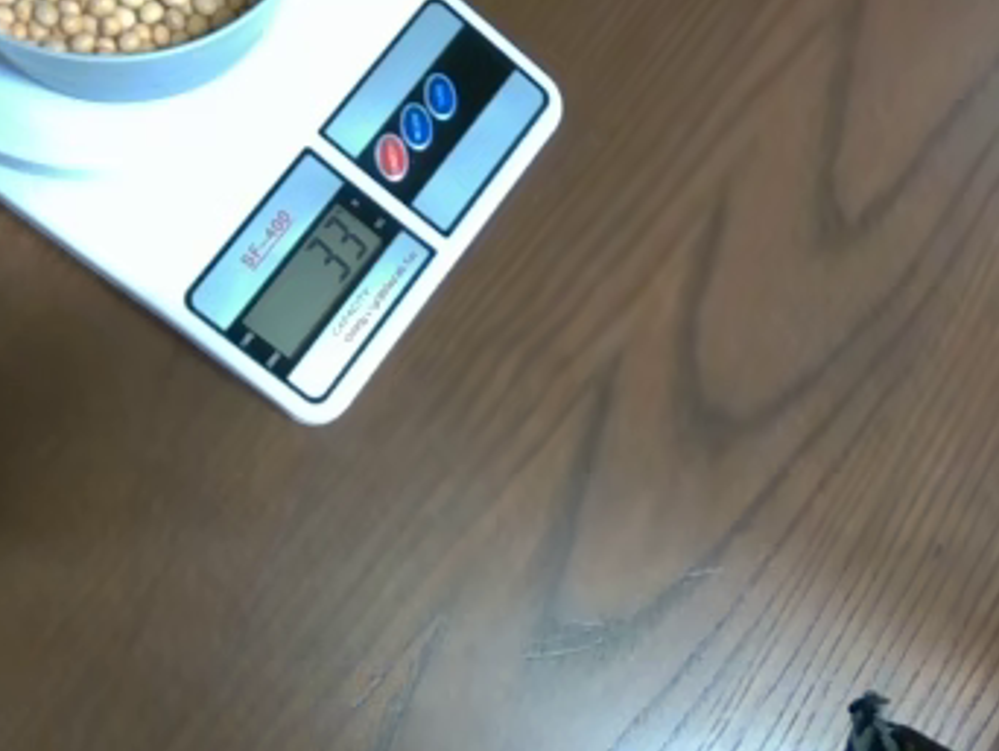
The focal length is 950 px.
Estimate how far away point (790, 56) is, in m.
0.374
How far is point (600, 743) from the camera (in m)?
0.320
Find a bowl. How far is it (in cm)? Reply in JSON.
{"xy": [153, 74], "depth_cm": 26.2}
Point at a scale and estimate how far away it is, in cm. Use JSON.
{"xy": [276, 200], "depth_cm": 30.9}
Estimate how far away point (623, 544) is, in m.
0.332
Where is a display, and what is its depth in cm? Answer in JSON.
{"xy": [334, 252], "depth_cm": 31.3}
